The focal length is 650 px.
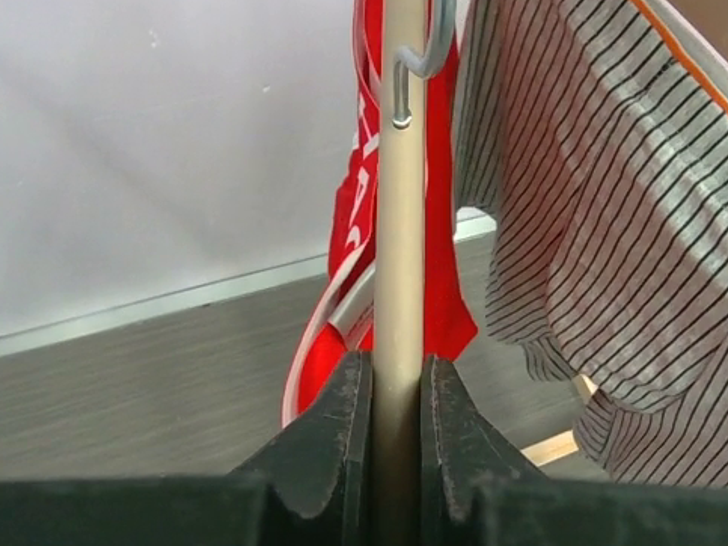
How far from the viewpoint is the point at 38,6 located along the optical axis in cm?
39.4

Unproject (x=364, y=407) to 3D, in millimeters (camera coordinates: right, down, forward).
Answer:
(0, 24, 114)

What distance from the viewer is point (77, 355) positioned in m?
0.634

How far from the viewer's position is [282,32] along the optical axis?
1.504 feet

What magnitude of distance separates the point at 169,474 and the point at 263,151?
0.294 meters

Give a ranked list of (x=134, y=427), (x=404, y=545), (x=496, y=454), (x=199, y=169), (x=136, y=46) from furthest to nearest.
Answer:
(x=134, y=427)
(x=199, y=169)
(x=136, y=46)
(x=404, y=545)
(x=496, y=454)

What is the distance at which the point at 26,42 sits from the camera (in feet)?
1.344

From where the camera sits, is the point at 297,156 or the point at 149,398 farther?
the point at 149,398

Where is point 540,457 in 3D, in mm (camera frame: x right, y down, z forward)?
(158, 165, 570)

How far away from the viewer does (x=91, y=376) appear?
0.623m

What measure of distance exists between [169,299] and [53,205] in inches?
6.64

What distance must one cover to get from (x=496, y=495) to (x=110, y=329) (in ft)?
2.174

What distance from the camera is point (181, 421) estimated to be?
0.604m

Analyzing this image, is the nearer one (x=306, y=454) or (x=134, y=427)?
(x=306, y=454)

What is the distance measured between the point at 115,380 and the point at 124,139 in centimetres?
24.4

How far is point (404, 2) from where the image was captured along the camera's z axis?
0.481ft

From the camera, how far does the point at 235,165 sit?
0.552 meters
